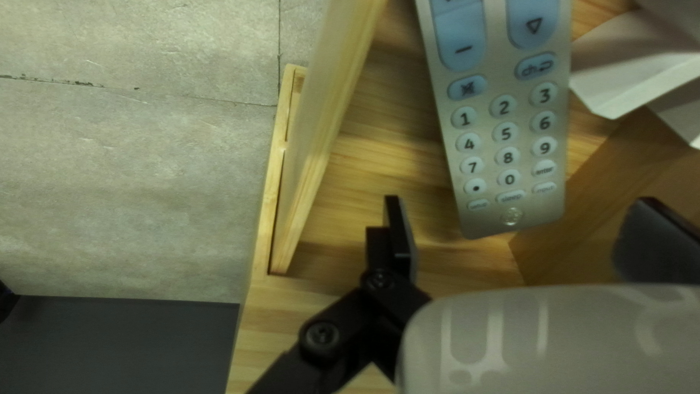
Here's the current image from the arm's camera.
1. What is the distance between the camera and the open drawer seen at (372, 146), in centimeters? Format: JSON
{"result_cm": 18.3}
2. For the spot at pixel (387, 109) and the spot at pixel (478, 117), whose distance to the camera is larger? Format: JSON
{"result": "spot at pixel (387, 109)"}
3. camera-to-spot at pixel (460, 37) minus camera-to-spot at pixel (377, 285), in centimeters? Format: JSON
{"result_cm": 2.3}
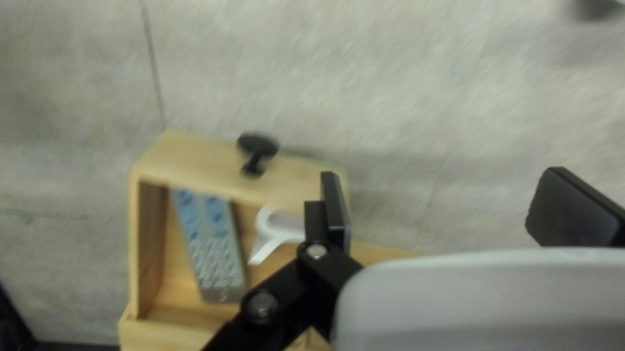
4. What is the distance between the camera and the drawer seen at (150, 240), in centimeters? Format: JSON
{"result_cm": 29.7}
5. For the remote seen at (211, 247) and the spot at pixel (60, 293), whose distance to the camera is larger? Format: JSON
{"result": "spot at pixel (60, 293)"}
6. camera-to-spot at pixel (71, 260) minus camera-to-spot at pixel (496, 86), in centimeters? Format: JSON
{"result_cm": 19.2}
